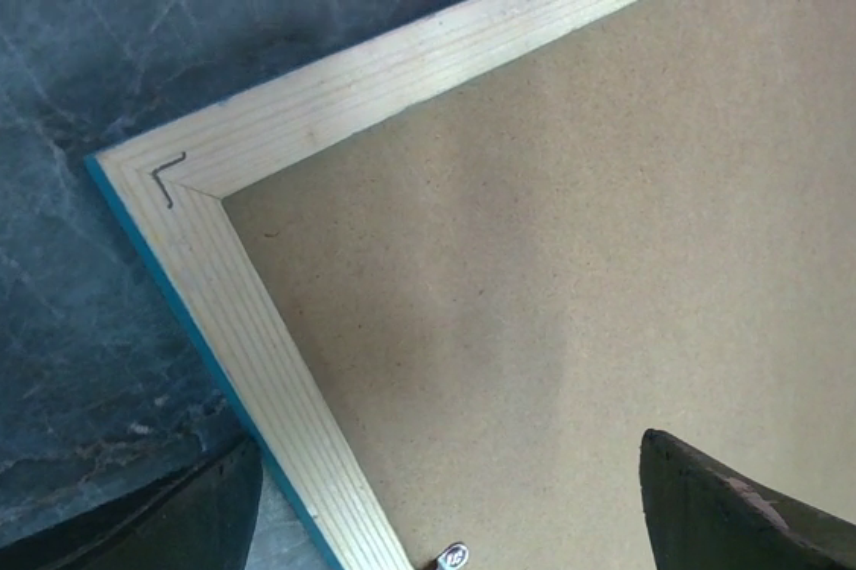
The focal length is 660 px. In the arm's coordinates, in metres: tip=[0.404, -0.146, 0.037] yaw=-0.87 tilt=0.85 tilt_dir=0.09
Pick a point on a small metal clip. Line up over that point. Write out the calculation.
Small metal clip: pixel (452, 558)
Spot straight below the gripper: (400, 424)
Offset right in the picture ~ 0.016 m
Offset up in the picture ~ -0.043 m
Picture right, in the arm's axes = (cos(yaw), sin(yaw)) = (cos(-0.87), sin(-0.87)) = (0.645, -0.764)
Picture up, in the arm's axes = (-sin(yaw), cos(yaw)) = (0.764, 0.645)
Move = offset right * picture right + offset up * picture up = 0.016 * (0.645, -0.764) + (-0.043) * (0.764, 0.645) = (-0.023, -0.040) m
Target = tip + move = (0.404, -0.146) + (-0.023, -0.040) = (0.381, -0.186) m
Distance to move = sqrt((-0.023)**2 + (-0.040)**2) = 0.046 m
Lined up before moving (within 0.02 m)? 0.046 >= 0.02, so no
